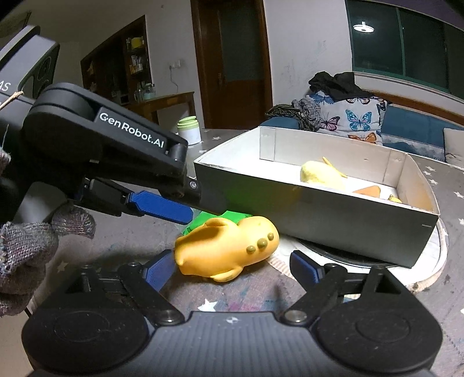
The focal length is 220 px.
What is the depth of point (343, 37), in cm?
129.6
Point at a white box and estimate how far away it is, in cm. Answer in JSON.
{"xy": [319, 203], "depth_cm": 19.1}
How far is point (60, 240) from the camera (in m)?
0.25
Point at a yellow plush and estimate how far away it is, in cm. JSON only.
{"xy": [319, 174], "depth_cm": 23.2}
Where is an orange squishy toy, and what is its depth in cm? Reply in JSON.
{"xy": [229, 246], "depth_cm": 17.4}
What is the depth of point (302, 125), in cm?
144.2
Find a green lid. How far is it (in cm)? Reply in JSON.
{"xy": [187, 120], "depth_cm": 56.6}
